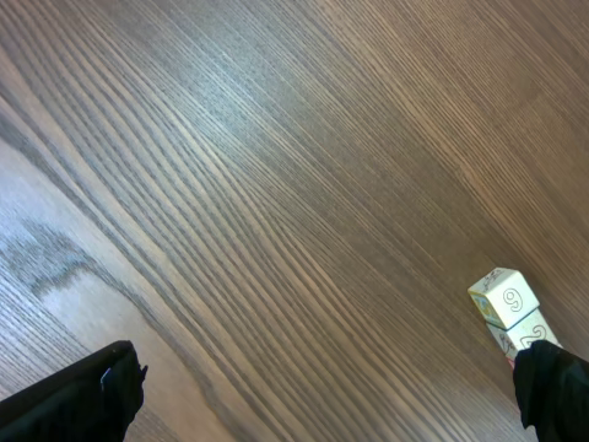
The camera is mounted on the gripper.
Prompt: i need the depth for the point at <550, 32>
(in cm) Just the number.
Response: 29.5

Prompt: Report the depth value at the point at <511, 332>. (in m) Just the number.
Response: 0.259

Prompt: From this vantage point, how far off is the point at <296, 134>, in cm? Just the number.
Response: 28.4

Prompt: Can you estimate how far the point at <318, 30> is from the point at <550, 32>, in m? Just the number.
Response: 0.186

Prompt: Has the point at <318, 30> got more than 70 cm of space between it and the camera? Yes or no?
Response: No

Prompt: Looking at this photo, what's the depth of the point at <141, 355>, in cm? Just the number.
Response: 27.8

